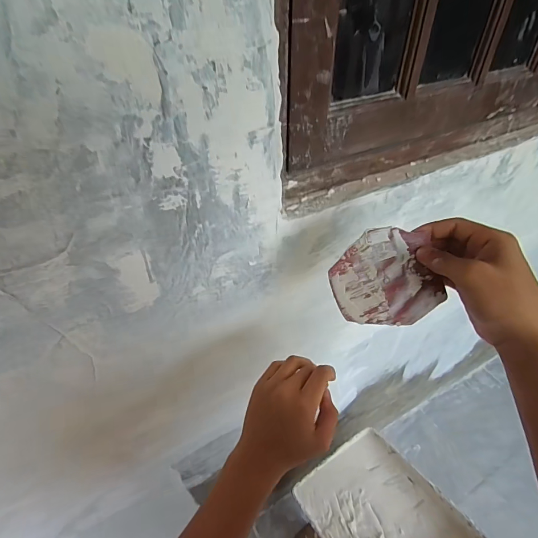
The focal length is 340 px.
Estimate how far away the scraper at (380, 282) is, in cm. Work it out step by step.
Edge pixels: (328, 280), (443, 281)
Actual size ≈ 11.4 cm
Size in pixels = √((443 - 328)² + (281 - 280)²) = 115 px
Distance from the camera = focal length · actual size / size in pixels = 340 · 11.4 / 115 = 33.7 cm
